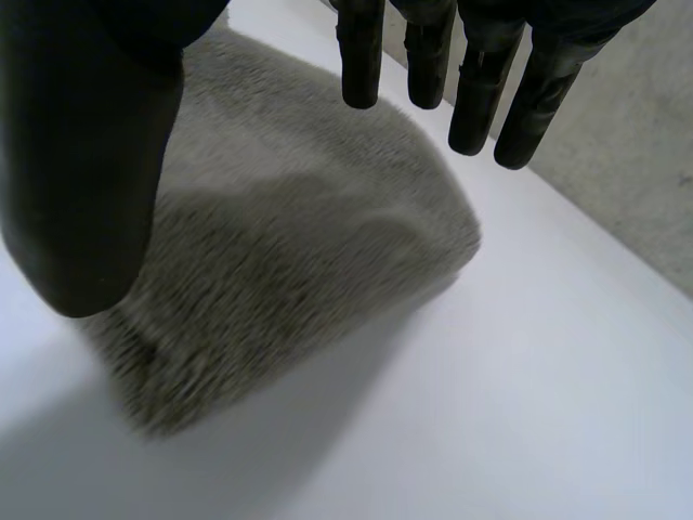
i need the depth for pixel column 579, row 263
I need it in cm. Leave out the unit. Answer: 45.9
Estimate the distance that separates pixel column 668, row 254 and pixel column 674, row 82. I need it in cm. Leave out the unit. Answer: 21.8
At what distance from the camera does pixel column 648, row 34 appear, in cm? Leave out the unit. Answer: 50.9
